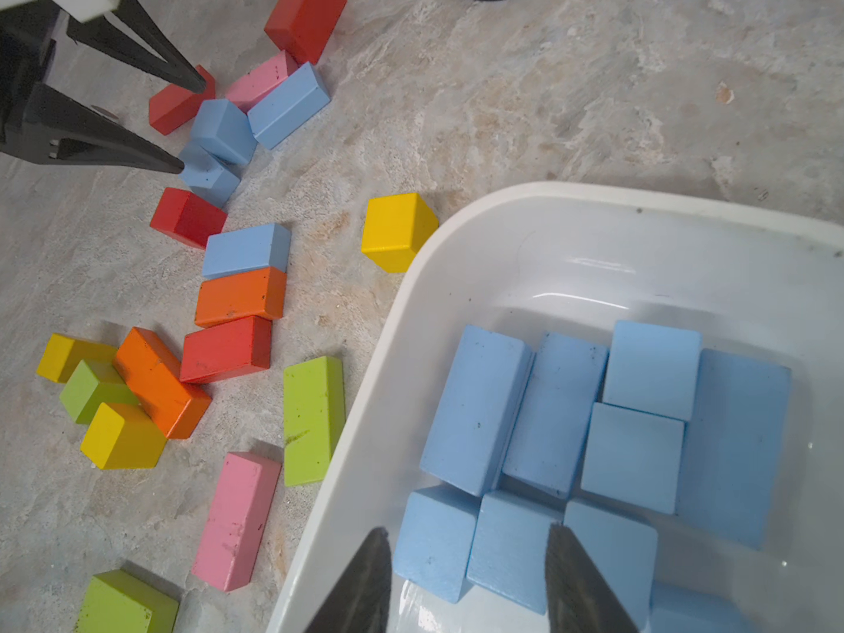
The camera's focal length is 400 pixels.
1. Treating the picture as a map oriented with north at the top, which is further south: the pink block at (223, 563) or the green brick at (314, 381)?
the pink block
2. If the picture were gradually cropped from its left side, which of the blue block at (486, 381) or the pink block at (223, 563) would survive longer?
the blue block
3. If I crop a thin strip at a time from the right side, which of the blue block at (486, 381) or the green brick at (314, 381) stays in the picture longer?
the green brick
